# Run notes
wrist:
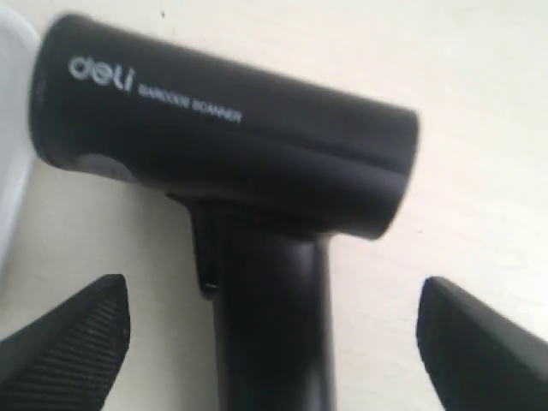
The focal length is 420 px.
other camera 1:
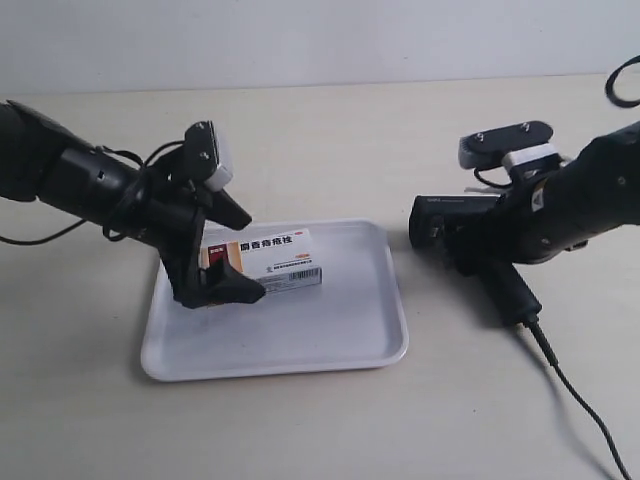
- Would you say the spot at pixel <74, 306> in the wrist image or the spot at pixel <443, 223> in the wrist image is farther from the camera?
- the spot at pixel <443, 223> in the wrist image
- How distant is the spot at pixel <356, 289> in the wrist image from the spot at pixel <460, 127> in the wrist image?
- They're about 7.5 cm apart.
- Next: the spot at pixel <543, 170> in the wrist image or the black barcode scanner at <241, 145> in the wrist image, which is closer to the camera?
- Closer: the black barcode scanner at <241, 145> in the wrist image
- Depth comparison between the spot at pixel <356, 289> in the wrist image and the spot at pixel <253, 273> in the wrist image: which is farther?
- The spot at pixel <356, 289> in the wrist image is more distant.
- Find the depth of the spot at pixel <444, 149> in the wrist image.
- Close to 16.4 cm.
